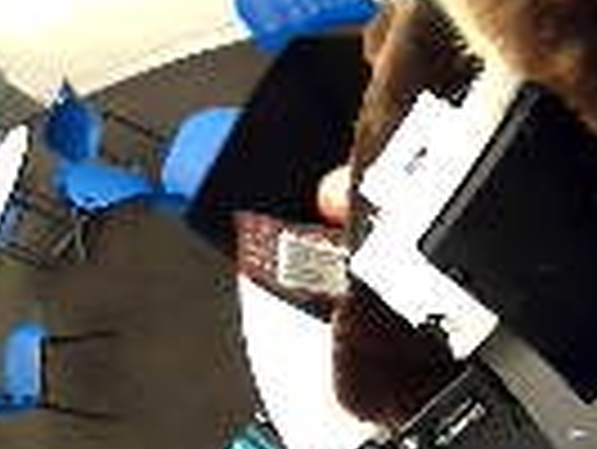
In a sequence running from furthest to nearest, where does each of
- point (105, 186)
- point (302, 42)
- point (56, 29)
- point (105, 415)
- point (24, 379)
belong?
1. point (56, 29)
2. point (105, 415)
3. point (24, 379)
4. point (105, 186)
5. point (302, 42)

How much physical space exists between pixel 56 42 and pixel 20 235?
6.615 feet

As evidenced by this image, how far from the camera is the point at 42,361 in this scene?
1.33 metres

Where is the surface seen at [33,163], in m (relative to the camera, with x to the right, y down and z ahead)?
(-3.041, -0.697, 3.184)

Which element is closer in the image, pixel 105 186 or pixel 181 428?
pixel 105 186

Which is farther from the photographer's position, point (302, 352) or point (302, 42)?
point (302, 352)

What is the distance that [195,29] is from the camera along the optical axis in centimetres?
241.7

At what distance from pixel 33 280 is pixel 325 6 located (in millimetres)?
3078

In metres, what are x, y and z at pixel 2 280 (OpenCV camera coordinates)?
(-3.109, 0.604, 2.759)

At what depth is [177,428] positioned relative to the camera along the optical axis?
1.46 meters

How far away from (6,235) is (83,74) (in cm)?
197.2

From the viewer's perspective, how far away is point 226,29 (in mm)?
2400

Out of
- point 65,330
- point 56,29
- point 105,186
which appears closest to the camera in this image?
point 105,186

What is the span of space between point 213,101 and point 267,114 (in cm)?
207.4

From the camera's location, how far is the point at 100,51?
2690 mm

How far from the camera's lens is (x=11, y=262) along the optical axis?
277.8cm

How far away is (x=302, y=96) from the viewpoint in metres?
0.45

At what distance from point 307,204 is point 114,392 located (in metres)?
1.86

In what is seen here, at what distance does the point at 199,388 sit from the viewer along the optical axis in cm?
149.2

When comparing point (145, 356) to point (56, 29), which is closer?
point (145, 356)

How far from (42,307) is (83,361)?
0.81 metres

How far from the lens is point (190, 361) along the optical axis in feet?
5.12

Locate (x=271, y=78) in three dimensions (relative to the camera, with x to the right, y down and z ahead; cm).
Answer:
(-3.2, -17.9, 39.2)
